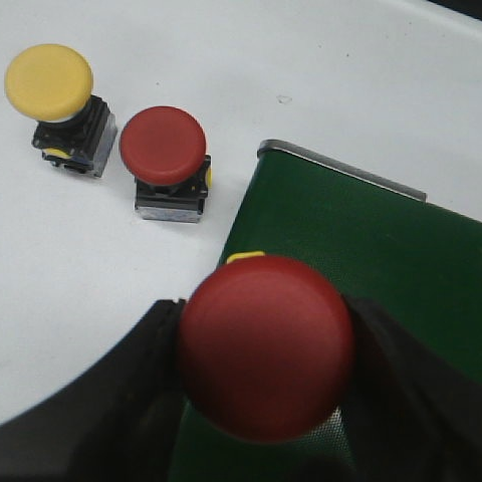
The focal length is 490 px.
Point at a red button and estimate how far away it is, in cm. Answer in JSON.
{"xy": [163, 143], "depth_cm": 21.9}
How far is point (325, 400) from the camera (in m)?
0.104
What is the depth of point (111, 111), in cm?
30.1
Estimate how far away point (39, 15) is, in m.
0.316
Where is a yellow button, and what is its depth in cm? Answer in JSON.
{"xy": [49, 77], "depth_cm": 22.2}
